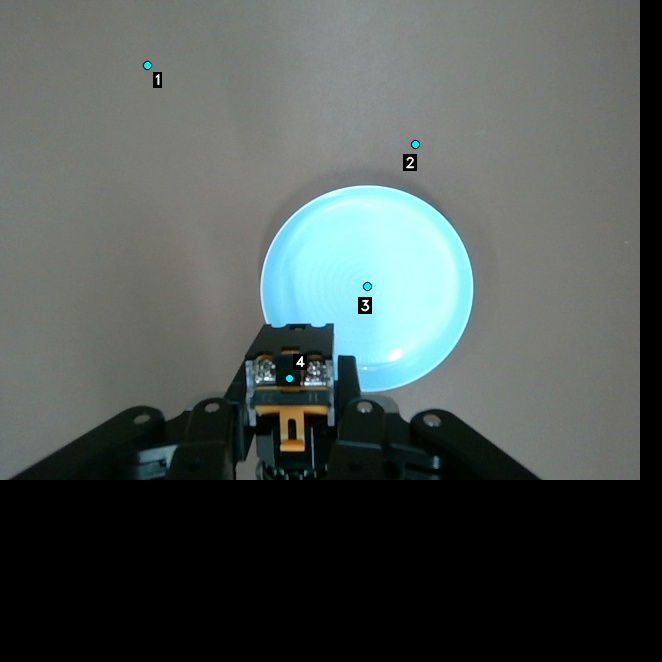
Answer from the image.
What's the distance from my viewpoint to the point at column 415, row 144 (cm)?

33.8

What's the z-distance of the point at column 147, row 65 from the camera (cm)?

33.4

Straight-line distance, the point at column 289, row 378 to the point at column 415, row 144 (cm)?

27.0

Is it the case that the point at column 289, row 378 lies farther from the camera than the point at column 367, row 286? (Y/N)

N

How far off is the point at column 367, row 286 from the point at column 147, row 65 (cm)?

27.4

